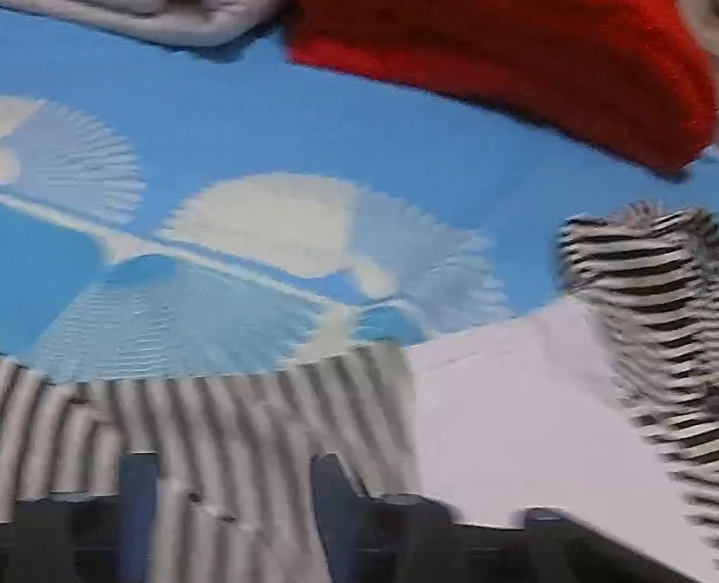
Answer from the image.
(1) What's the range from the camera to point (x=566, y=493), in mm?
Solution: 340 millimeters
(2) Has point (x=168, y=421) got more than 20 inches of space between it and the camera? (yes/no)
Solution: No
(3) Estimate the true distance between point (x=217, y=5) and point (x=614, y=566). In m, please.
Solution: 0.679 meters
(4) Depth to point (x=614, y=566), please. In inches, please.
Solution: 3.2 inches
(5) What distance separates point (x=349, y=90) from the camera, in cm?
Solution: 67.3 centimeters
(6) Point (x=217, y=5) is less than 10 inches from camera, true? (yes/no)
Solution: No
